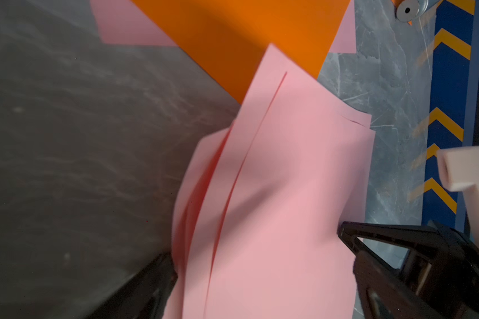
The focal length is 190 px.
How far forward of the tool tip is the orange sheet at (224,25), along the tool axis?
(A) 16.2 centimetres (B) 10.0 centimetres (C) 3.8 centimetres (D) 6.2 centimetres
(D) 6.2 centimetres
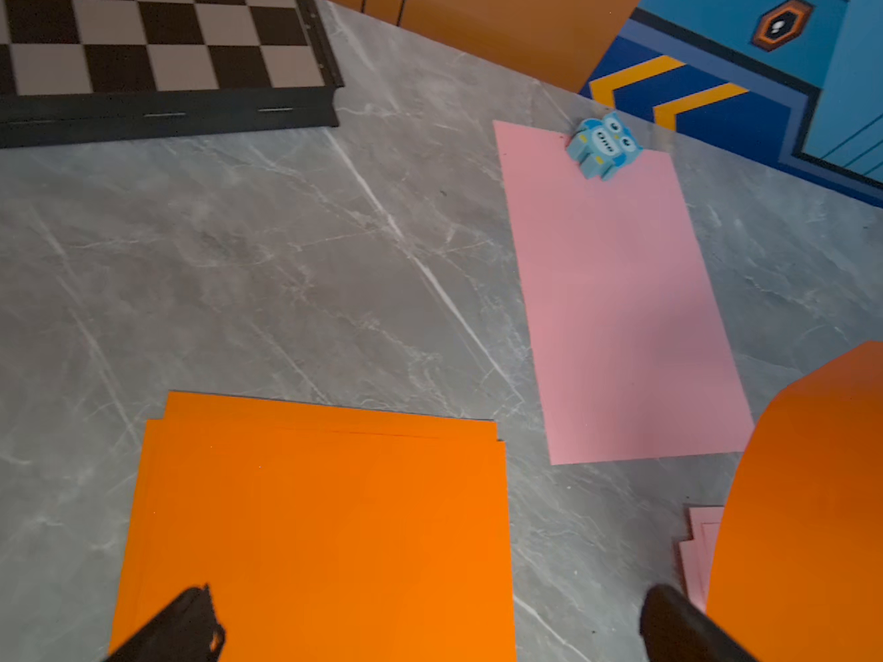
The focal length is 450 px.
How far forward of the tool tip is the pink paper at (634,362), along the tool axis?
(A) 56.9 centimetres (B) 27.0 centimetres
(B) 27.0 centimetres
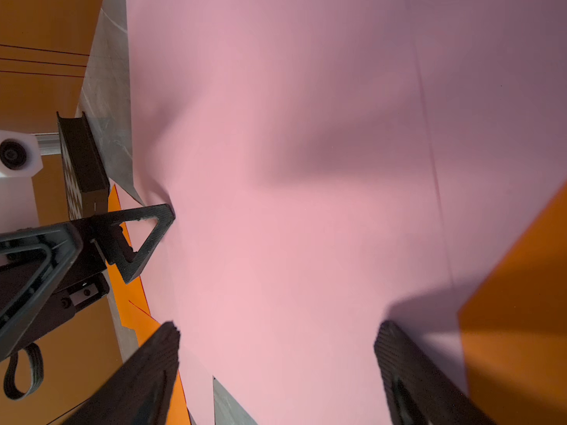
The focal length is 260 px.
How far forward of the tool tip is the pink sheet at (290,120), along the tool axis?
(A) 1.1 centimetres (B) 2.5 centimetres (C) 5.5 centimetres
(C) 5.5 centimetres
